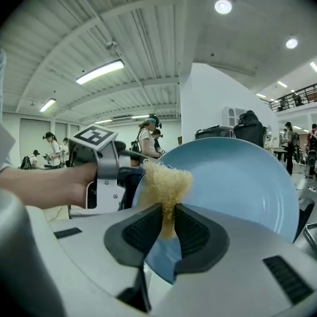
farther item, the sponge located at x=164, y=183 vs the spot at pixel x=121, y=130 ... The spot at pixel x=121, y=130.
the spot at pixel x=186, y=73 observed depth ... 147 cm.
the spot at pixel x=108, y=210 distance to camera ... 10 cm.
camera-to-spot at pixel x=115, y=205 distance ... 11 cm.
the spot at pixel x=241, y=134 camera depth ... 91 cm.
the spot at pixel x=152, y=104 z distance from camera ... 356 cm.
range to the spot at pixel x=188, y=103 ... 161 cm.
